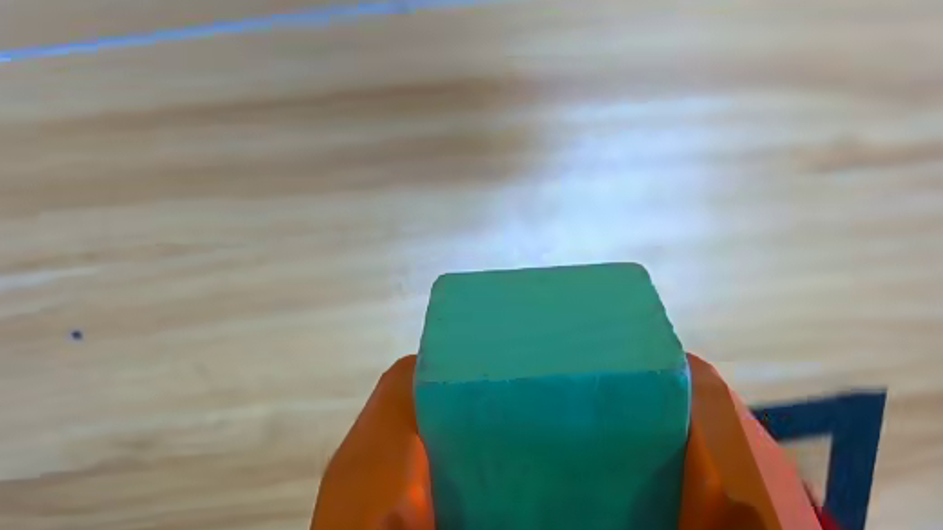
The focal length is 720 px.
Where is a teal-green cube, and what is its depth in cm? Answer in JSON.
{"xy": [549, 413], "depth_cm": 10.9}
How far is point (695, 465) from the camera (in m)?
0.11
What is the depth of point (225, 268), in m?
0.24
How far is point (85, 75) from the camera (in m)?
0.21
